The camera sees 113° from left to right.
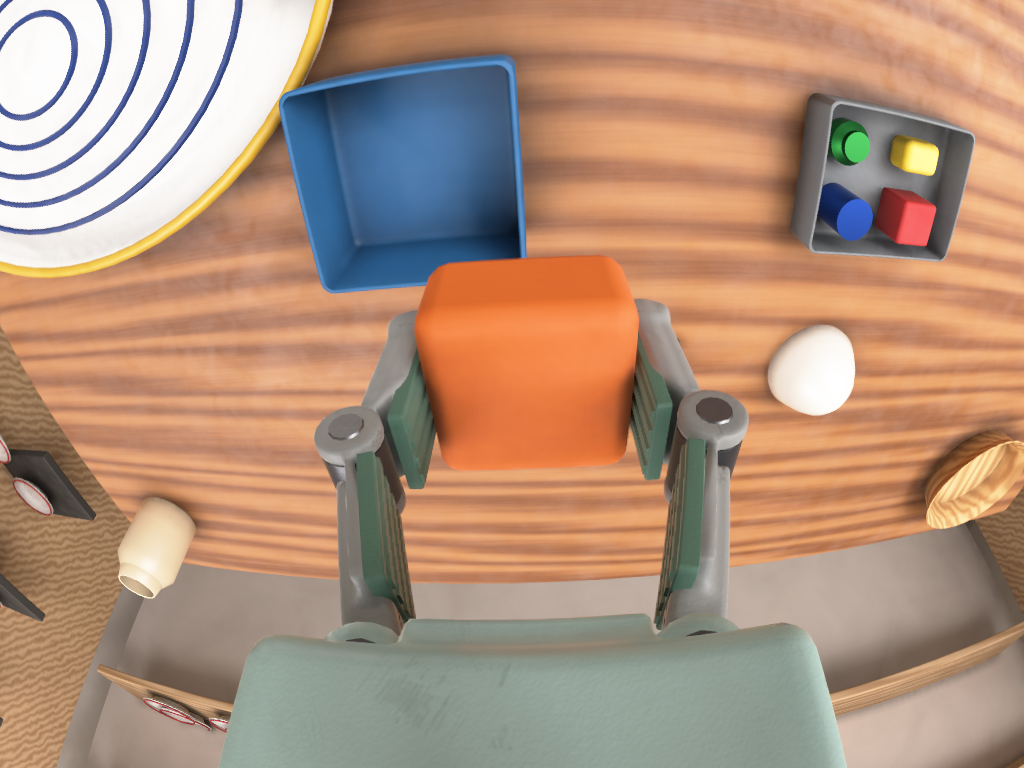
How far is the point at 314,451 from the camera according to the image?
628mm

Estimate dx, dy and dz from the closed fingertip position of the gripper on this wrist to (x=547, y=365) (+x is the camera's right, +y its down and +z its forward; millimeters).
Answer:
(3, 0, -24)

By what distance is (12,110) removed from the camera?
0.317m

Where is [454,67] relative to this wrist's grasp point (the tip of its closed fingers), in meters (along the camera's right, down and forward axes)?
(-0.041, -0.193, 0.145)

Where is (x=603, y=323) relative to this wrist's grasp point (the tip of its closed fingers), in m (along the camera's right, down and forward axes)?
(0.014, -0.008, -0.030)

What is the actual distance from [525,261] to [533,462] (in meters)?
0.051

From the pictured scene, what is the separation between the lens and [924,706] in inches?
50.30

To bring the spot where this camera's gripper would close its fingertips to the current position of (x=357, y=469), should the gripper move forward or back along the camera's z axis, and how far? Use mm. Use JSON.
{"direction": "back", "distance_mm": 41}

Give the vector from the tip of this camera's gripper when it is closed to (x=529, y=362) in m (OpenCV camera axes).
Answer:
(-0.001, -0.001, -0.024)

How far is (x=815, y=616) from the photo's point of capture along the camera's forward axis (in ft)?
5.590

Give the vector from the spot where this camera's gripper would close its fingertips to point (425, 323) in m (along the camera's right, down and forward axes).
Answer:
(-0.023, -0.009, -0.027)

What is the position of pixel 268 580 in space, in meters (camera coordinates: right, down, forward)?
(-1.087, 0.877, 2.029)

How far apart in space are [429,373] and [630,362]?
4.5 cm

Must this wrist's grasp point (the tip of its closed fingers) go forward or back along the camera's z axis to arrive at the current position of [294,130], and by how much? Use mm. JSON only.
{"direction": "forward", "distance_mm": 176}

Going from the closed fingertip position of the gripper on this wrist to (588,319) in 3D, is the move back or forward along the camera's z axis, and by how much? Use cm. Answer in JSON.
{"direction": "back", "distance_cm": 3.0}

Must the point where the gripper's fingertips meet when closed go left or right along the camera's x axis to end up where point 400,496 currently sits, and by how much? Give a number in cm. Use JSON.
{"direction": "left", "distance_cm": 3.0}

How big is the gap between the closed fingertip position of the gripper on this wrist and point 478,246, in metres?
0.309

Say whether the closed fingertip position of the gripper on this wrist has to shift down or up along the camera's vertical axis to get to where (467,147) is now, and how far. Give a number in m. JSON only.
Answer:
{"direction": "up", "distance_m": 0.189}

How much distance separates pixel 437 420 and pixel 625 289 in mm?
54

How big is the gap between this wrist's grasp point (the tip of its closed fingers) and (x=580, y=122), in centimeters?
32.7
